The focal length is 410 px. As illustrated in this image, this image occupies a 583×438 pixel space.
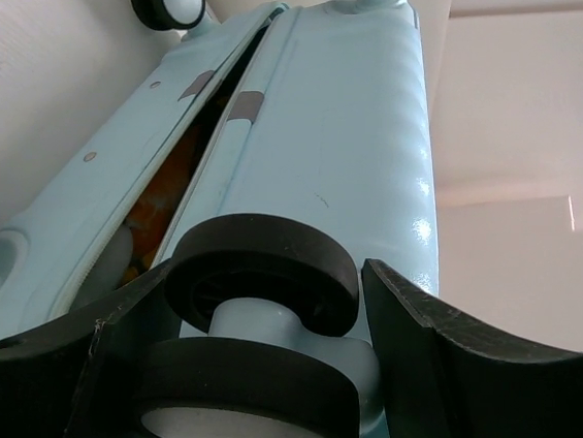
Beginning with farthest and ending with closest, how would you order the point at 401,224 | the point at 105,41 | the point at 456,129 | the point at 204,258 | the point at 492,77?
the point at 456,129
the point at 492,77
the point at 105,41
the point at 401,224
the point at 204,258

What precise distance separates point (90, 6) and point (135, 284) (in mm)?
328

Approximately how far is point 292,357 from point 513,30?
0.65 metres

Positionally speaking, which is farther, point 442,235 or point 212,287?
point 442,235

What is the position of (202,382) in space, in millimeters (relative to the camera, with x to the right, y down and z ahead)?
(-17, 32, 78)

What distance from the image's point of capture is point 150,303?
0.11 metres

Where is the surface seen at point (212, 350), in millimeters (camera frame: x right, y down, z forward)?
(-16, 27, 82)

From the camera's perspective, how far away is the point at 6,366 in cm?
5.4

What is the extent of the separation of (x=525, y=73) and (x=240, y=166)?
625 millimetres

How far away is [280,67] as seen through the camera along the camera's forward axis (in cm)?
27.9

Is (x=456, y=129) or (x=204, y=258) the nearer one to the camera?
(x=204, y=258)

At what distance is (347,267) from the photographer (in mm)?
109

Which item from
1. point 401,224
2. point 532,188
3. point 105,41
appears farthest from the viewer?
point 532,188

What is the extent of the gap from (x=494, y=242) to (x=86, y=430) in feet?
3.26

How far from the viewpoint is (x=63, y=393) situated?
67 millimetres

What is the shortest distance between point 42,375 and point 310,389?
0.158ft

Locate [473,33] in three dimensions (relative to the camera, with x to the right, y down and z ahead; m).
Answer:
(0.263, -0.268, 0.583)

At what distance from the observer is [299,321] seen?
0.11m

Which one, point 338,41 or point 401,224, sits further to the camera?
point 338,41

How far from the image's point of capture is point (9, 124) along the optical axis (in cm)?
27.3

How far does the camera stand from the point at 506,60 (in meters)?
0.62

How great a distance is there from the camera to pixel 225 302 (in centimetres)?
10.9
